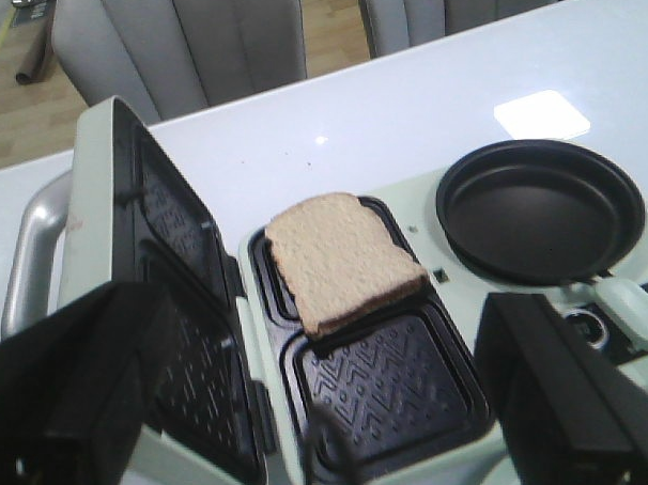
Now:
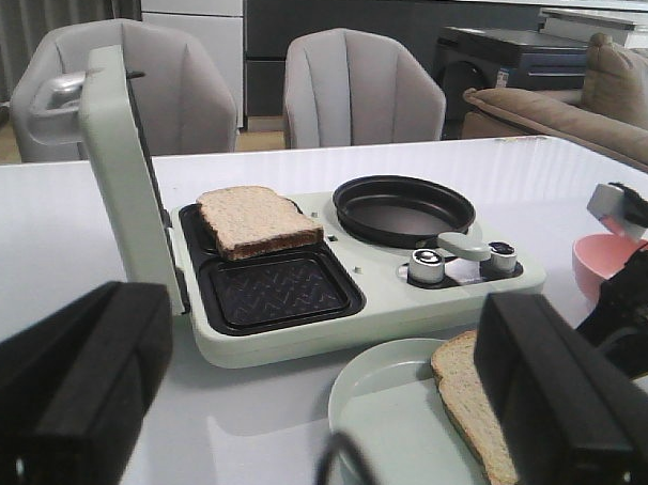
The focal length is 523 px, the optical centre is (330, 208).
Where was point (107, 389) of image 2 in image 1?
on the gripper
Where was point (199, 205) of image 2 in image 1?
[268, 243]
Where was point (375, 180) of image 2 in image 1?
[491, 149]
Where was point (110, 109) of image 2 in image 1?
hidden
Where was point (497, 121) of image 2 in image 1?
out of view
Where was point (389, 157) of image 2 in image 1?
[499, 51]
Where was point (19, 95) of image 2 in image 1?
[61, 30]
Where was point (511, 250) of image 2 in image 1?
out of view
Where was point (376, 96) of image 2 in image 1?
out of view
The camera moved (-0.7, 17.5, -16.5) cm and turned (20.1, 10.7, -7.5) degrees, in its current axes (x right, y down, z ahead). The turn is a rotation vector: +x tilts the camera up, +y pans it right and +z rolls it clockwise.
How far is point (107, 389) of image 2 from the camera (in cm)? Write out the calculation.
In image 1: it moves with the camera, so can't triangulate
Depth ≈ 7.3 cm
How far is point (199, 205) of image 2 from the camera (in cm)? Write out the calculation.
In image 1: (268, 243)
Lens distortion: small
Without the rotation = (268, 243) rotated by (-20.1, -10.7, 7.5) degrees = (136, 429)
Shift in y = 429 - 205 = 224 px
Pixels from centre = 429 - 208 = 221 px
Depth = (focal length * move down - pixels from centre * move ahead) / shift = (523 * 17.5 - 221 * (-16.5)) / 224 = (9152.5 - (-3646.5)) / 224 = 12799 / 224 = 57.1 cm
